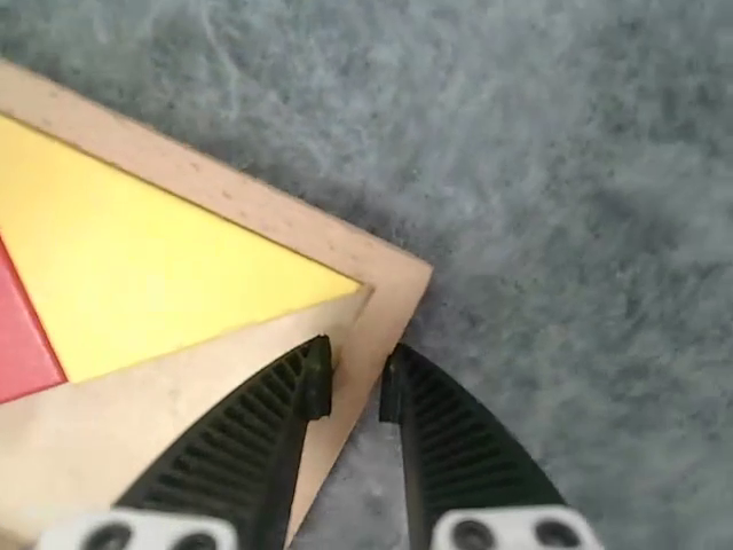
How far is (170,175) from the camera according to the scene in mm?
119

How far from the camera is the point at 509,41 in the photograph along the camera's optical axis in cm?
12.5

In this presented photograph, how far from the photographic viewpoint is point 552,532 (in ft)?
0.245

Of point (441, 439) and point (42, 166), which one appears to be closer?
point (441, 439)

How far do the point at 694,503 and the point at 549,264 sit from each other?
84 millimetres

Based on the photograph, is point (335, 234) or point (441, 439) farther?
point (335, 234)

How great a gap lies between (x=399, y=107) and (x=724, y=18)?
0.082m

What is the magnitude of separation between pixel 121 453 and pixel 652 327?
0.143 metres

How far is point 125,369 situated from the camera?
0.132 meters

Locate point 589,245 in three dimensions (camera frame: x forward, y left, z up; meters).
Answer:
(0.135, -0.059, 0.006)

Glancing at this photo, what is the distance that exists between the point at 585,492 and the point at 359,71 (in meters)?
0.128

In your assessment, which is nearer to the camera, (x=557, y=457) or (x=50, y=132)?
(x=50, y=132)

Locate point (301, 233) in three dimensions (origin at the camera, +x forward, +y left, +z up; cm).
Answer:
(12.3, 1.4, 0.8)

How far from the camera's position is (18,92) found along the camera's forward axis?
0.373 ft

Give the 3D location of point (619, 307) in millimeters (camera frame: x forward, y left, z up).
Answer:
(138, -68, -10)

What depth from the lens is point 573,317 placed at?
0.452 ft

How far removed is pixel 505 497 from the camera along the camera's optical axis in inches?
3.19

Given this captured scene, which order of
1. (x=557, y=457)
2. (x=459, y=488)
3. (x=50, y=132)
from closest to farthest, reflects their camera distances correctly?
(x=459, y=488) < (x=50, y=132) < (x=557, y=457)

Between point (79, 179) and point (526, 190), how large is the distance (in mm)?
107

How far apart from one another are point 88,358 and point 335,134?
82mm

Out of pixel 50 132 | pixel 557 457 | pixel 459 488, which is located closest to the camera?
pixel 459 488

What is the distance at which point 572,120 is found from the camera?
129 mm

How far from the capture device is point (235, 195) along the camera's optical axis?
0.120m
